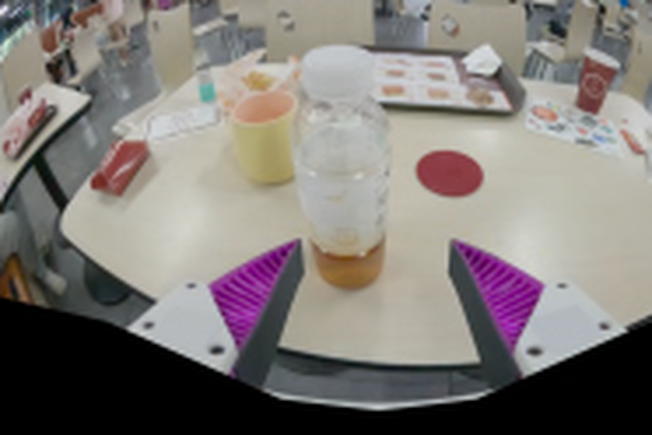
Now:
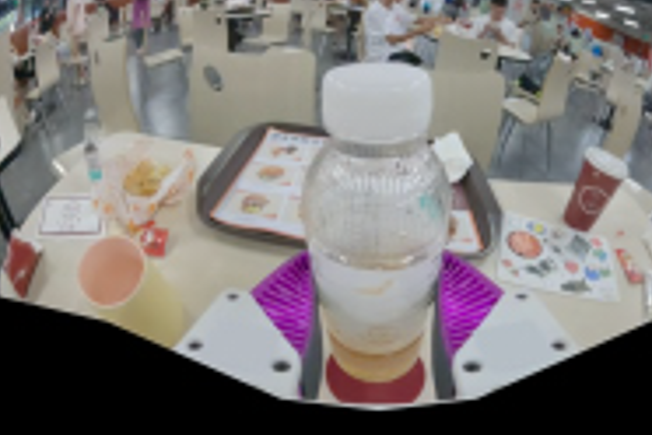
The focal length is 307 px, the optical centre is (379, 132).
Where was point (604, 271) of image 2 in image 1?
[610, 139]
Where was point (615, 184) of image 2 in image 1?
[612, 74]
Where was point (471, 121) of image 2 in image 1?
[501, 45]
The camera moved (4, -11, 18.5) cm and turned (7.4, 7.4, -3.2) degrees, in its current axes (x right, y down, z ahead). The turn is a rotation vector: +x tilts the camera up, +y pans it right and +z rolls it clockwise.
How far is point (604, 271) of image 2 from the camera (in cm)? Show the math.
Same point in image 1: (610, 139)
Lens distortion: too large to triangulate
Depth by eye ~ 32.8 cm
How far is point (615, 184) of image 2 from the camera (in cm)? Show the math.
Same point in image 1: (612, 74)
Lens distortion: too large to triangulate
Depth by eye ~ 36.0 cm
